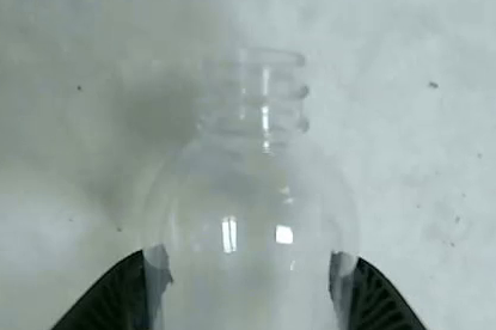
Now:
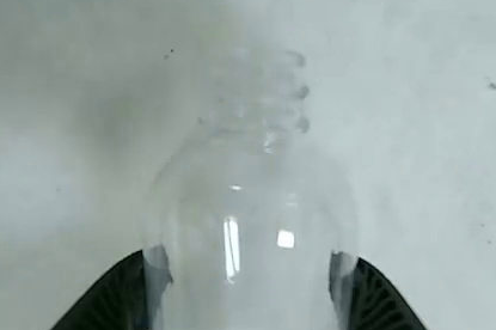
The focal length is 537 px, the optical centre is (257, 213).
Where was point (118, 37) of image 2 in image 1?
[17, 73]
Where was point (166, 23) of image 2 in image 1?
[65, 52]
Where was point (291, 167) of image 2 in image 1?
moved
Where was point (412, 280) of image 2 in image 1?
hidden
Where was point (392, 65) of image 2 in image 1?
[315, 67]
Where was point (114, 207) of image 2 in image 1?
[43, 253]
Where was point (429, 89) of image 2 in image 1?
[359, 87]
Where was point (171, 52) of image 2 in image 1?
[76, 82]
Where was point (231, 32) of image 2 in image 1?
[136, 54]
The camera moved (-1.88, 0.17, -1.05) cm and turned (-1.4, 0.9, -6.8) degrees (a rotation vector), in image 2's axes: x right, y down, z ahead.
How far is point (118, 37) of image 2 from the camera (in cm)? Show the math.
Match in image 1: (17, 73)
Lens distortion: small
Without the rotation = (17, 73) rotated by (1.4, -0.9, 6.8) degrees = (24, 29)
Shift in x = 24 - 118 = -94 px
Pixels from centre = 24 - 257 = -233 px
Depth = (focal length * move right - pixels from centre * move ahead) / shift = (537 * (-1.88) - (-233) * (-1.05)) / (-94) = (-1009.56 - 244.65) / (-94) = -1254.21 / (-94) = 13.3 cm
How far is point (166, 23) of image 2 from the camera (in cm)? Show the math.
Match in image 1: (65, 52)
Lens distortion: small
Without the rotation = (65, 52) rotated by (1.4, -0.9, 6.8) degrees = (75, 14)
Shift in x = 75 - 166 = -91 px
Pixels from centre = 75 - 257 = -182 px
Depth = (focal length * move right - pixels from centre * move ahead) / shift = (537 * (-1.88) - (-182) * (-1.05)) / (-91) = (-1009.56 - 191.1) / (-91) = -1200.66 / (-91) = 13.2 cm
